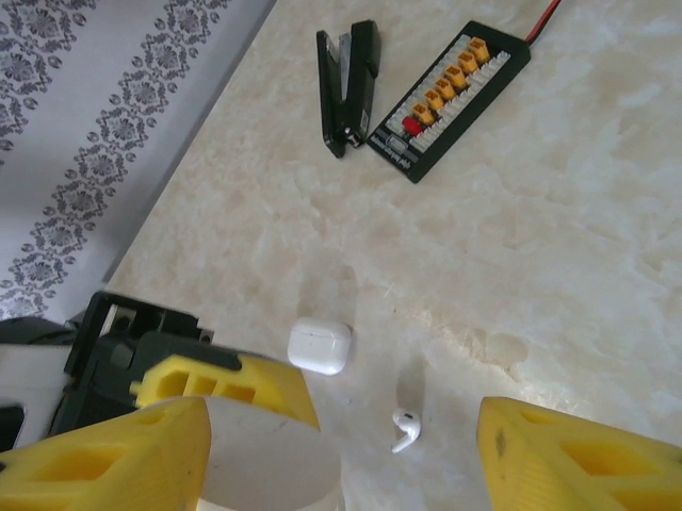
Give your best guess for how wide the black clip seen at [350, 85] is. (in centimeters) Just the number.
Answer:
5.7
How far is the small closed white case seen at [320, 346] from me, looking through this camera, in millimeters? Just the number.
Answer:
352
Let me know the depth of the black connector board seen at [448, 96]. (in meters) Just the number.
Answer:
0.363
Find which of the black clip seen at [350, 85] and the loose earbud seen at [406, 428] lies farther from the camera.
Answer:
black clip
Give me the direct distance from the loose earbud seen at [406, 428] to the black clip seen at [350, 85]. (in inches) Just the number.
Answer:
12.7
